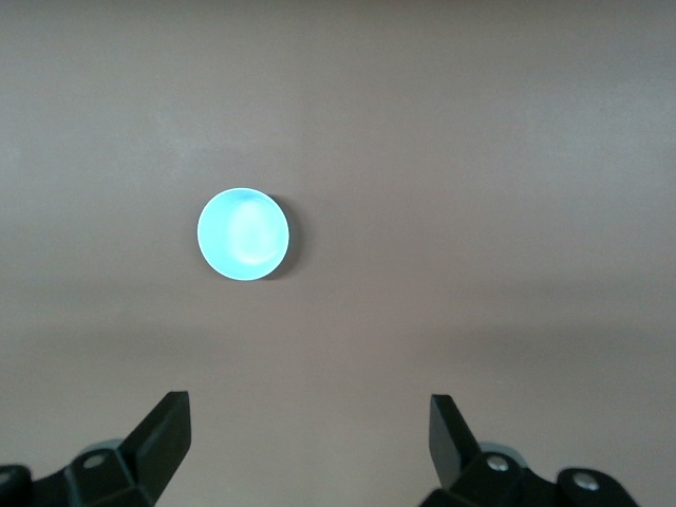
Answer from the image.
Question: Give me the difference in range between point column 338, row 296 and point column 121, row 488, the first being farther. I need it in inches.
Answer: Approximately 18.6 inches

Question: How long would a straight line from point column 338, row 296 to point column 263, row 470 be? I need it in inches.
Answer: Approximately 11.5 inches

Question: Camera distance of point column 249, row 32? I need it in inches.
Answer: Approximately 20.8 inches

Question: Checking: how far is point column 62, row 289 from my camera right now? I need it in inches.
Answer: Approximately 23.5 inches

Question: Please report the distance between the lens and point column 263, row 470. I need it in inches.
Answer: Approximately 23.9 inches

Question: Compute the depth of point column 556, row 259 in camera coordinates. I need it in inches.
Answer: Approximately 21.2 inches

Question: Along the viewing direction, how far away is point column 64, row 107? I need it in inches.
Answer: Approximately 22.0 inches

